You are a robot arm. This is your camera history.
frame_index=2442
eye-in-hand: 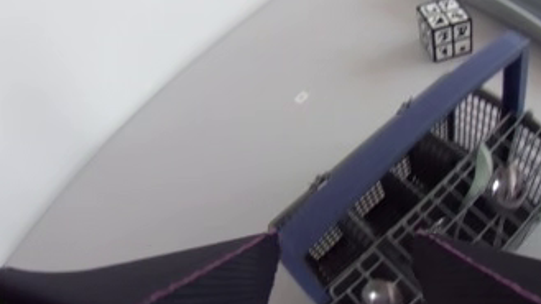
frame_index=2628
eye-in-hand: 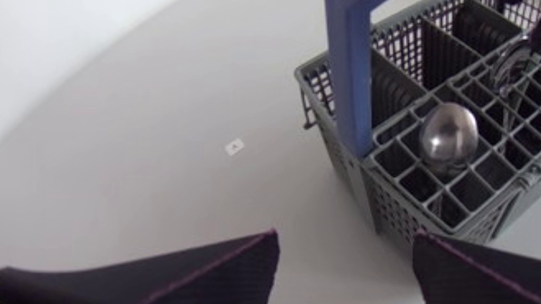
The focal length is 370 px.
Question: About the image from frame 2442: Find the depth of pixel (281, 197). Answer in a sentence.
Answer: From where the picture was taken, pixel (281, 197) is about 456 mm away.

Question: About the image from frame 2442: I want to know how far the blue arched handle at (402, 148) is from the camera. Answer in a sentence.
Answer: Seen from the camera, the blue arched handle at (402, 148) lies at a depth of 181 mm.

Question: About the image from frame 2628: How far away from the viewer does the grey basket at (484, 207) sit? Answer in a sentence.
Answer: Seen from the camera, the grey basket at (484, 207) lies at a depth of 150 mm.

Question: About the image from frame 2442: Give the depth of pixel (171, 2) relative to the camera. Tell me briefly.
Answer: The depth at pixel (171, 2) is 628 mm.

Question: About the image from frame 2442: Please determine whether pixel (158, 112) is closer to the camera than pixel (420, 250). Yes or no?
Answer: no

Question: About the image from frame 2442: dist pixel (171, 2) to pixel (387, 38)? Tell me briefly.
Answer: Going straight from pixel (171, 2) to pixel (387, 38) covers 387 mm.

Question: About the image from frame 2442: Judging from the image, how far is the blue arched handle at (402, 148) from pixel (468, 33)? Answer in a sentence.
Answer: The estimated distance from pixel (468, 33) to the blue arched handle at (402, 148) is 354 mm.

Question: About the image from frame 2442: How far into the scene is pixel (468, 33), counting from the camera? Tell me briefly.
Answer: Looking through the camera, pixel (468, 33) is about 431 mm away.

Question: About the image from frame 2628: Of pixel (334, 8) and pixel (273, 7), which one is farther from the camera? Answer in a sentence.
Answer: Of pixel (273, 7) and pixel (334, 8), the more remote from the camera is pixel (273, 7).

